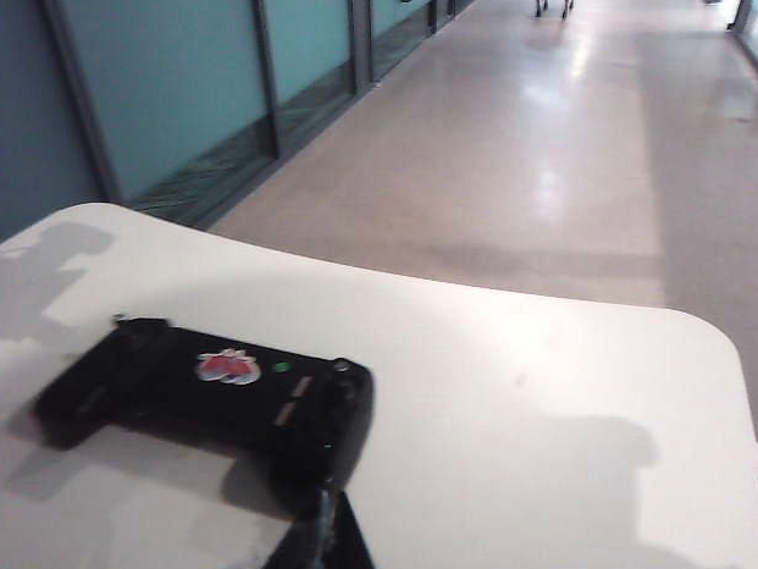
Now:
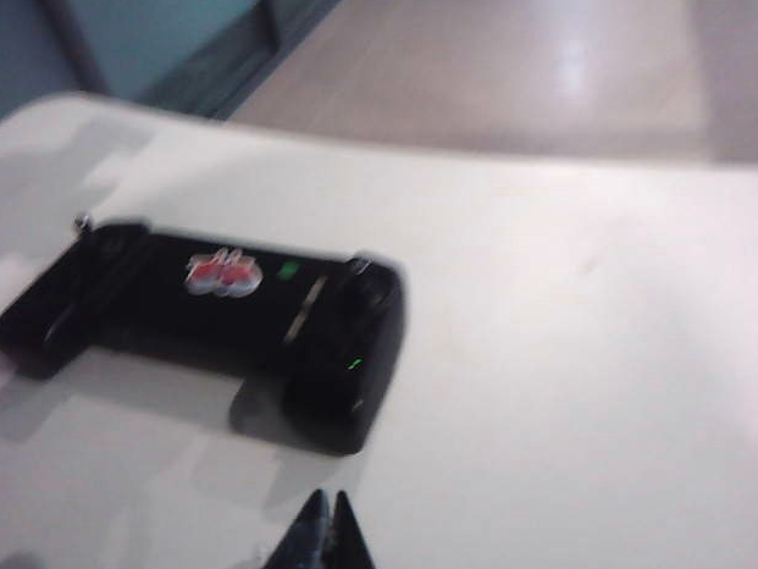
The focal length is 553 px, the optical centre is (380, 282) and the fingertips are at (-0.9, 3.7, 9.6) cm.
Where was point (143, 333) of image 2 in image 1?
[160, 413]
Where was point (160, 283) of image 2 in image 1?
[177, 372]
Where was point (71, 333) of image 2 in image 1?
[96, 411]
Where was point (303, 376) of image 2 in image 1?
[288, 453]
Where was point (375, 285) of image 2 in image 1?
[352, 382]
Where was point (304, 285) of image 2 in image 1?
[293, 380]
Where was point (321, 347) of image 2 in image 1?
[304, 430]
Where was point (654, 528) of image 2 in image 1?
out of view
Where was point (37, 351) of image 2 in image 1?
[69, 424]
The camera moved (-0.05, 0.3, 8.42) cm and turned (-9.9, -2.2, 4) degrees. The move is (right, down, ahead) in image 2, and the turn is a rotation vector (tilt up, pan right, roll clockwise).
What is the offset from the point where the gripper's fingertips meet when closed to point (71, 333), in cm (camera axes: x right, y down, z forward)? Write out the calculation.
In image 1: (96, 411)
Lens distortion: small
Without the rotation = (96, 411) rotated by (9.9, 2.2, -4) degrees = (136, 330)
Disparity in x = 136 − 71 = 65 px
Pixels from centre = 136 − 380 = -244 px
Depth = (focal length × move right − pixels from centre × move ahead) / disparity = (553 × (-0.05) − (-244) × 8.42) / 65 = (-27.65 − (-2054.48)) / 65 = 2026.83 / 65 = 31.2 cm
Right of the camera ≈ -17.3 cm
Down from the camera ≈ 2.9 cm
Offset = (right, down, depth) − fingertips = (-17.3, 2.9, 31.2) − (-0.9, 3.7, 9.6) = (-16.4, -0.8, 21.6) cm
Between the fingers? no
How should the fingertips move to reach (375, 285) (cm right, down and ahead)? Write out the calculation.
In image 1: (352, 382)
Lens distortion: small
Without the rotation = (352, 382) rotated by (9.9, 2.2, -4) degrees = (377, 286)
Disparity in x = 377 − 375 = 2 px, too small to triangulate
Depth by eye ≈ 30.1 cm
Right of the camera = (x − centre x) × depth / focal length = (375 − 380) × 30.1 / 553 = -0.3 cm
Down from the camera = (y − centre y) × depth / focal length = (285 − 282) × 30.1 / 553 = 0.2 cm
Offset = (right, down, depth) − fingertips = (-0.3, 0.2, 30.1) − (-0.9, 3.7, 9.6) = (0.6, -3.5, 20.5) cm
Between the fingers? no
